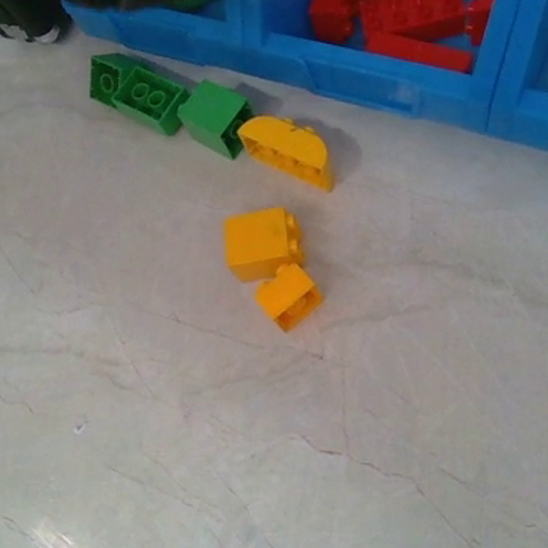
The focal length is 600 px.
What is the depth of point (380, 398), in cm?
33.6
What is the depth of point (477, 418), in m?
0.319
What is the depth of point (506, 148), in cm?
36.2
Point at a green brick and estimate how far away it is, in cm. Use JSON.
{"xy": [217, 110], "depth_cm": 39.0}
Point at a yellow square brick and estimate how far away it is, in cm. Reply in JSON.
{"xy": [264, 239], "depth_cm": 35.1}
